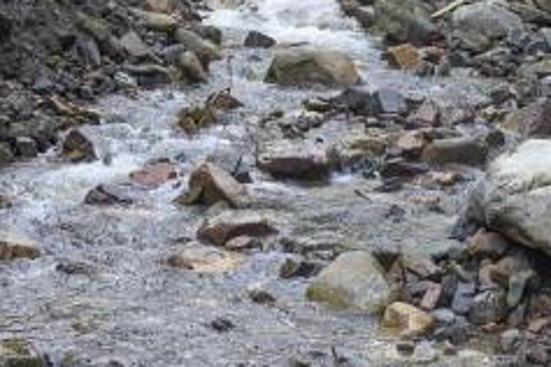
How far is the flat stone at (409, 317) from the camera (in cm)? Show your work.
Edges: (380, 320), (433, 320)
Physical size ≈ 32.3 cm
Size in pixels = 433 - 380 = 53 px
Focal length ≈ 1240 px
Distance from the camera = focal length · physical size / size in pixels = 1240 · 32.3 / 53 = 755.7 cm
